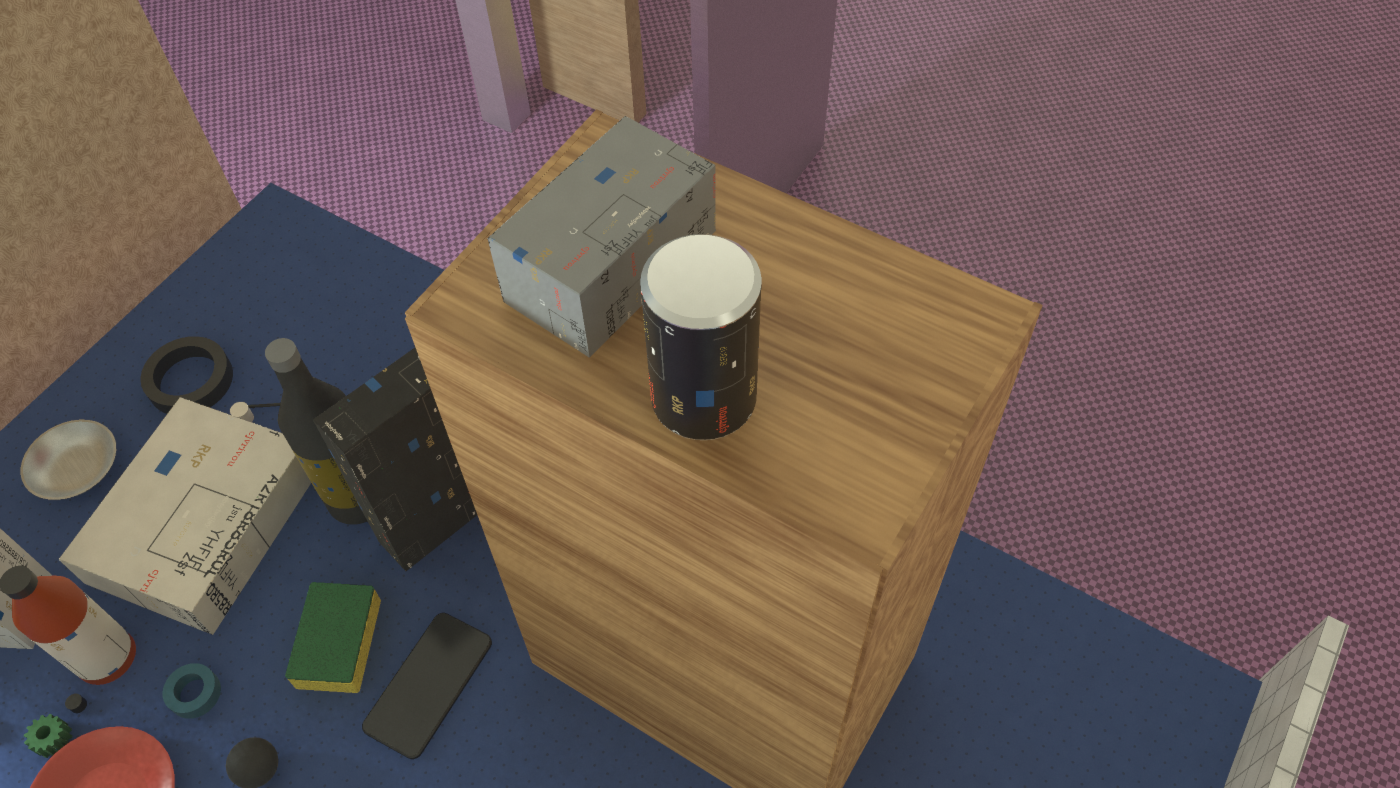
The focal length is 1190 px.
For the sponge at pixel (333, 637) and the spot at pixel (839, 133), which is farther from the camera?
I'd go with the spot at pixel (839, 133).

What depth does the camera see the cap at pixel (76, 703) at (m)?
Estimated at 1.28 m.

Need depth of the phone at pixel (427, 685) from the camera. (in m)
Somewhere near 1.29 m.

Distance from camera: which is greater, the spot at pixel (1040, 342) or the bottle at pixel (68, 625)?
Probably the spot at pixel (1040, 342).

